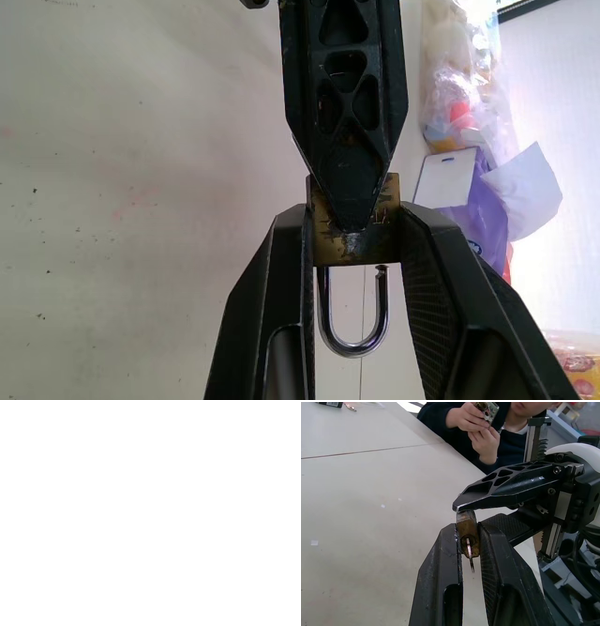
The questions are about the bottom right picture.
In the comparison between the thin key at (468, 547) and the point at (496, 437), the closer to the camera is the thin key at (468, 547).
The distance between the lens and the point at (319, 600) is 4.8 in.
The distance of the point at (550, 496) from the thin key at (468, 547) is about 2.9 in.
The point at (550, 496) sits 4.9 in from the camera.
